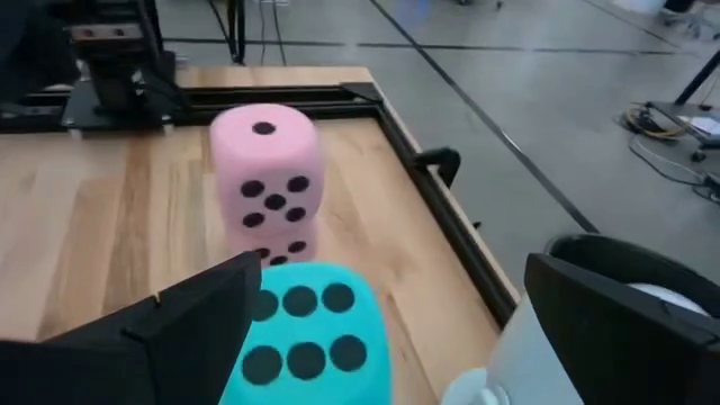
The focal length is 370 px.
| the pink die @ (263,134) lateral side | left |
